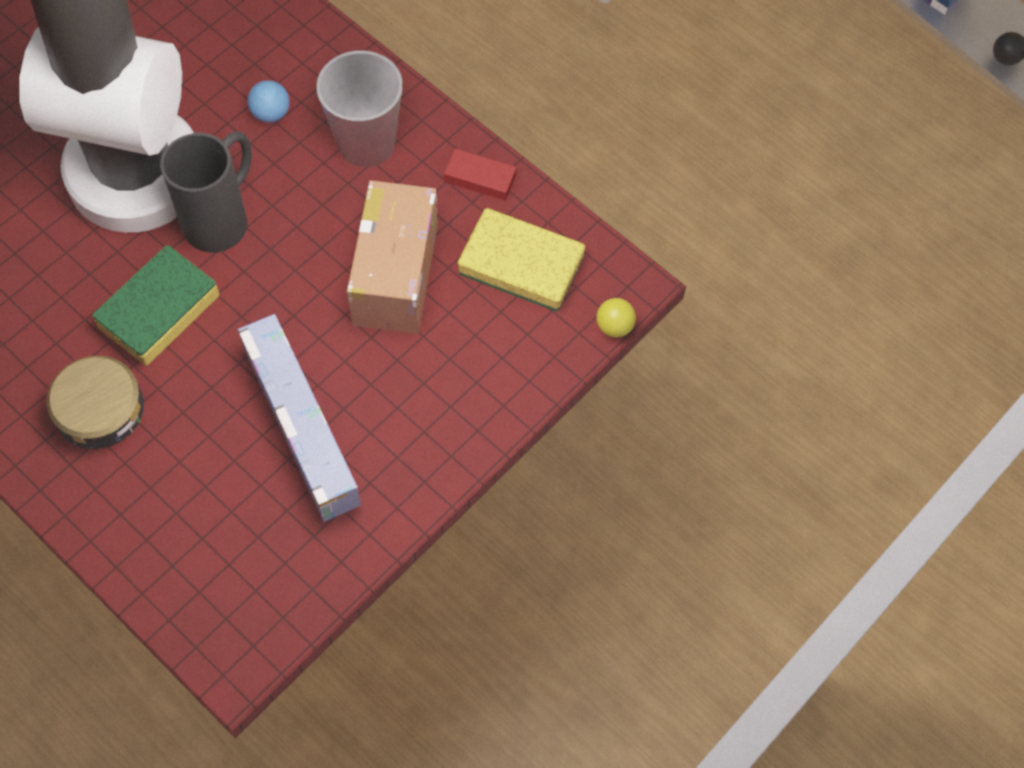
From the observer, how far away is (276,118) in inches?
60.81

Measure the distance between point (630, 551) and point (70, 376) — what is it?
0.95 meters

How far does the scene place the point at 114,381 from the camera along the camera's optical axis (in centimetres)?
139.5

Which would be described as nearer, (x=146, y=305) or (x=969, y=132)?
(x=146, y=305)

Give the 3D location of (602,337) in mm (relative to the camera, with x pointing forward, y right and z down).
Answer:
(1464, 89, -46)

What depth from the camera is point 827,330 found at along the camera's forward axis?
7.412ft

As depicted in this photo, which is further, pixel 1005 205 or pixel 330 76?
pixel 1005 205

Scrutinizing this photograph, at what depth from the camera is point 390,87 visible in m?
1.50

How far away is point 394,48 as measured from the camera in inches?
97.18

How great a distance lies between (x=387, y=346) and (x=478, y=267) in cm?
11.9

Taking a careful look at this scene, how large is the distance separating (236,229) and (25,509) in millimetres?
339

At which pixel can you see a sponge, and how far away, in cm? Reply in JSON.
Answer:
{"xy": [521, 259], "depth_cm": 147.1}

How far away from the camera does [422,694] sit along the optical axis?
6.597ft

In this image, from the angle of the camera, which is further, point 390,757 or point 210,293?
point 390,757

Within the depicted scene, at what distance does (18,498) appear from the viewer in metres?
1.38

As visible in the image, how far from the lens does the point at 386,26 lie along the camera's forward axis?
8.161ft

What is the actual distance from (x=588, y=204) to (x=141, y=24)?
0.91 m

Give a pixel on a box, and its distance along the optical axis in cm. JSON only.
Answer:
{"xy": [393, 257], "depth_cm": 141.6}

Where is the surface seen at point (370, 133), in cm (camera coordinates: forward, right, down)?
(147.5, -14.0, -24.8)
